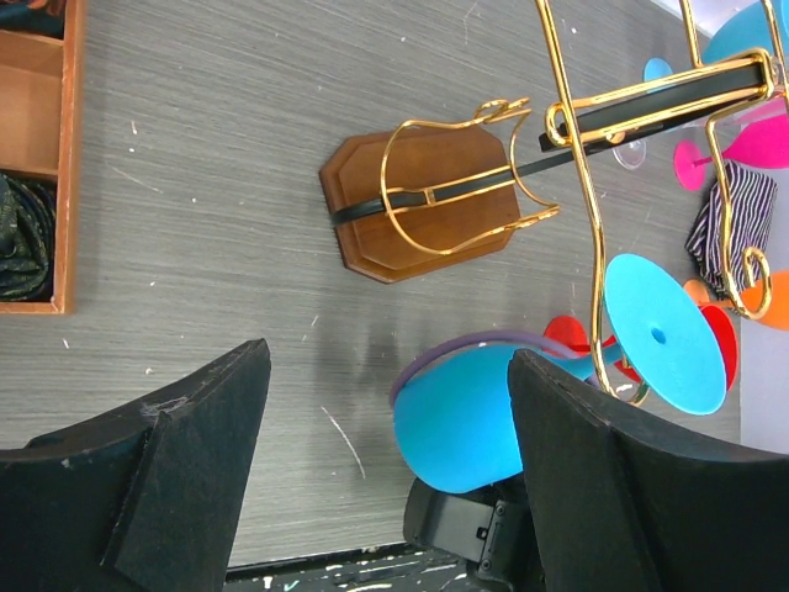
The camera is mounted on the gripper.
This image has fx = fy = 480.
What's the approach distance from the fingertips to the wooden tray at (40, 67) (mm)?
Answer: 245 millimeters.
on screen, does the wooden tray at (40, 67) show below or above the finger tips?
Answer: Above.
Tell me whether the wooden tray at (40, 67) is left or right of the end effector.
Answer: Left.
